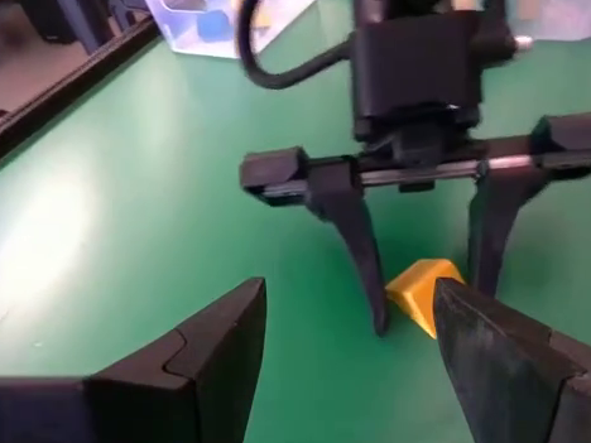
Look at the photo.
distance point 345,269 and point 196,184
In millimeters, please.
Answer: approximately 143 mm
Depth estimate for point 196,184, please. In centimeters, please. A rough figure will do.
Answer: approximately 32 cm
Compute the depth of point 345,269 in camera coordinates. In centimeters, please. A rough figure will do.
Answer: approximately 24 cm
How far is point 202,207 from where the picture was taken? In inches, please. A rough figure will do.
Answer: approximately 12 in
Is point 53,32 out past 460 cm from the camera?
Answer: no
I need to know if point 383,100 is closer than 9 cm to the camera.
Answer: no
